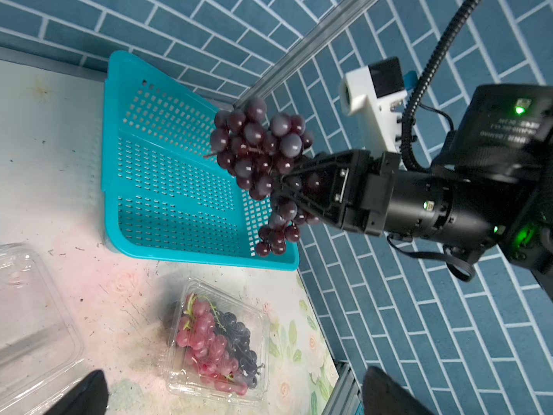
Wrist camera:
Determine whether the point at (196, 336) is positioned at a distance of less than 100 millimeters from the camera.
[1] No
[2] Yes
[1] No

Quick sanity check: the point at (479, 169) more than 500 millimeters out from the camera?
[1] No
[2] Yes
[1] No

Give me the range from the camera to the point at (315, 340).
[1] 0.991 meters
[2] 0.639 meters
[2] 0.639 meters

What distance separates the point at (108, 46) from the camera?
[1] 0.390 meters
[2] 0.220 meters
[1] 0.390 meters

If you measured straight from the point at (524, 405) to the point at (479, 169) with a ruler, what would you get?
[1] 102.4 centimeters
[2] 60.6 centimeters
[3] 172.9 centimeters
[2] 60.6 centimeters

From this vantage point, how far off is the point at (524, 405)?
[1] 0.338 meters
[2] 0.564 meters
[2] 0.564 meters

